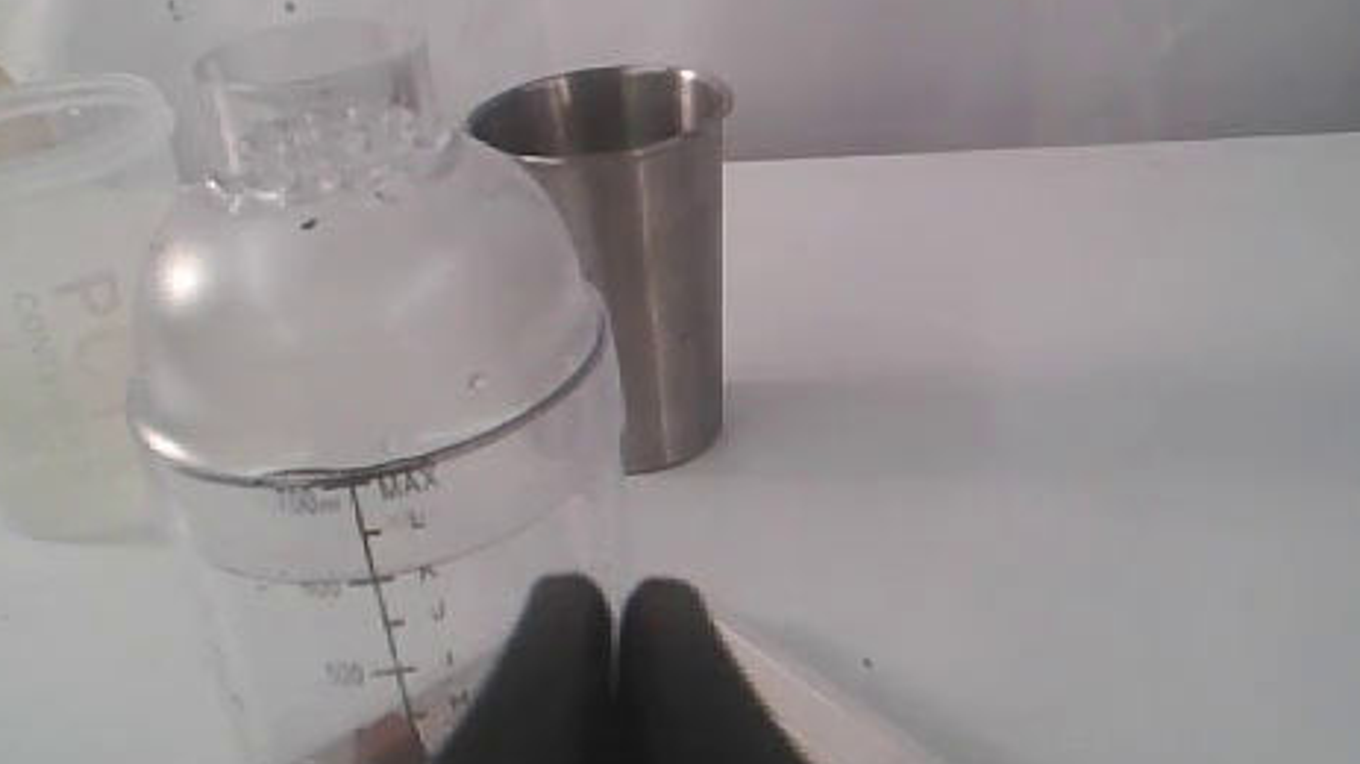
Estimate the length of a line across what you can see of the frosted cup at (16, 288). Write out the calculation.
True size: about 15.6 cm
Edge pixels: (16, 86), (16, 527)
Size in pixels = 527 - 86 = 441 px
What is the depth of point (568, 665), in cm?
9.9
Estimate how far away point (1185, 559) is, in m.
0.42
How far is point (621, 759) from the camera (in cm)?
9.7
